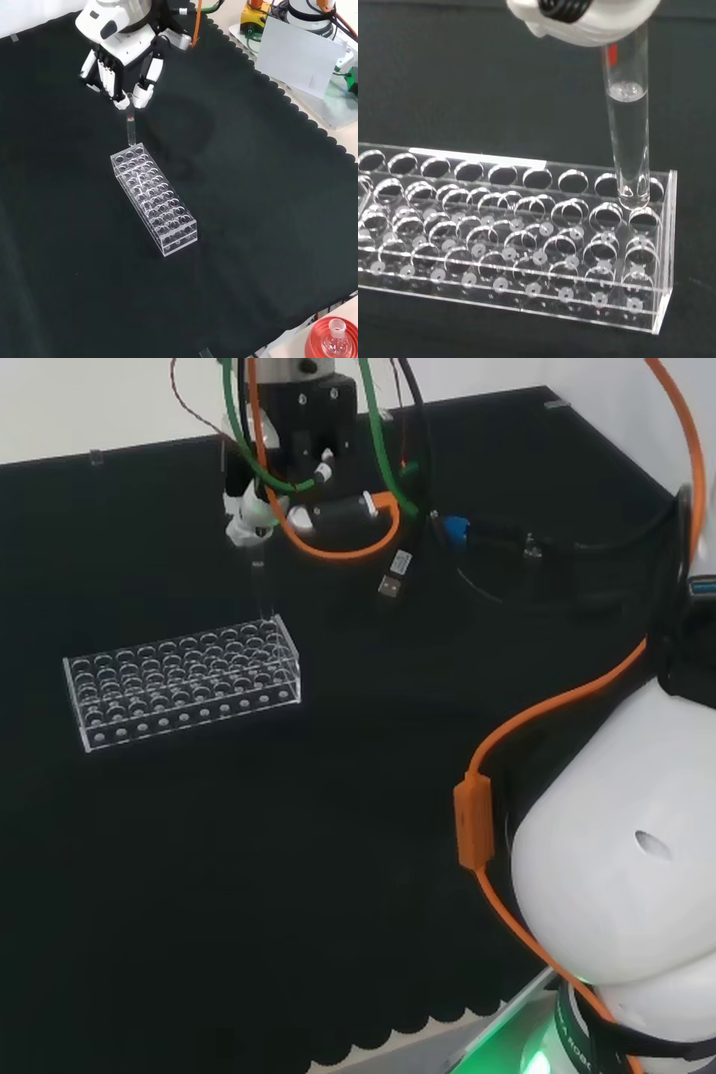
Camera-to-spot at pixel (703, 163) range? roughly 37.3 cm
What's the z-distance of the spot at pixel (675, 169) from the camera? roughly 37.2 cm
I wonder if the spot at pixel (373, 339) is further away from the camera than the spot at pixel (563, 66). nope
